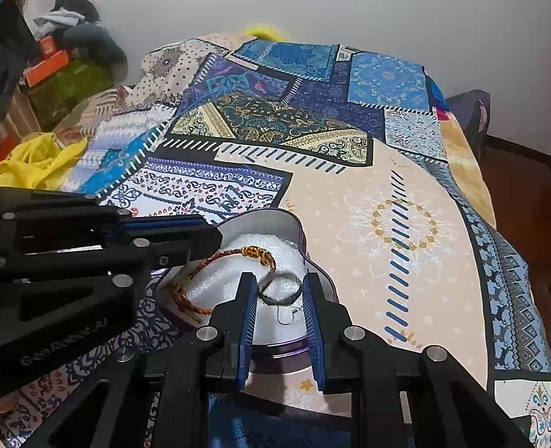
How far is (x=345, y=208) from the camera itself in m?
0.214

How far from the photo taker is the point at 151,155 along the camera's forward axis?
28.9cm

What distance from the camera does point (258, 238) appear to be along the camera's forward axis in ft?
0.594

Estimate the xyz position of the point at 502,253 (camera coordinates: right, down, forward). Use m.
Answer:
(0.195, 0.027, 0.171)

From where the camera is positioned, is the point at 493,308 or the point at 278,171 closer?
the point at 493,308

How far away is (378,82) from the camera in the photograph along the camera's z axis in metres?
0.533

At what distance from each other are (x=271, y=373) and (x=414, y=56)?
1472mm

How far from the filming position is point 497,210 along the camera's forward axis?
98.6 cm

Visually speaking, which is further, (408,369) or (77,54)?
(77,54)

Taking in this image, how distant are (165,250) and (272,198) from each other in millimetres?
137

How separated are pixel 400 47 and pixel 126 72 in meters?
1.644

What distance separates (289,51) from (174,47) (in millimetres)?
317

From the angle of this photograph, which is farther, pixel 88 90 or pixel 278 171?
pixel 88 90

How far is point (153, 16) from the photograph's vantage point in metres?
1.082

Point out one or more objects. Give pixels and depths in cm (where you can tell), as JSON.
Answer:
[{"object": "heart-shaped metal jewelry tin", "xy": [280, 218], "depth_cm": 17.9}, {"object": "small silver earring", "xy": [286, 313], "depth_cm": 13.9}, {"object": "silver ring", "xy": [281, 289]}]

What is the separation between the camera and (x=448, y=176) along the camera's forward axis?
1.254 ft

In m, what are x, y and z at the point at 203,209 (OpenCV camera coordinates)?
(-0.064, -0.013, 0.237)

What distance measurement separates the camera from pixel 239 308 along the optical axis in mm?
95
